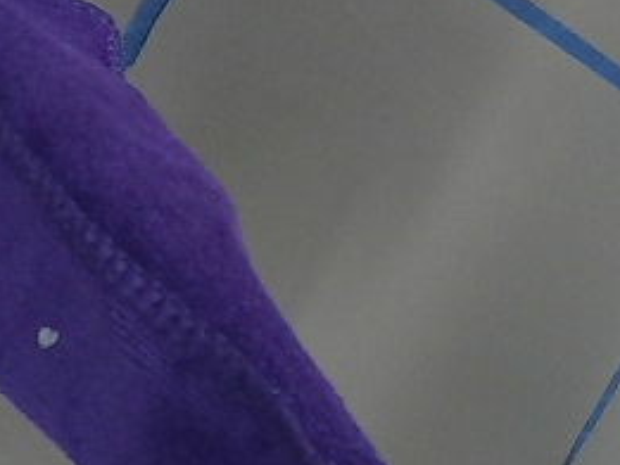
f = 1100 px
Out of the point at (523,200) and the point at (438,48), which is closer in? point at (438,48)
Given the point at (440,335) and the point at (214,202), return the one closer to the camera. point at (214,202)
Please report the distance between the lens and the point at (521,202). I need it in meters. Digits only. 0.541
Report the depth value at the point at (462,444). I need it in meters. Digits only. 0.600
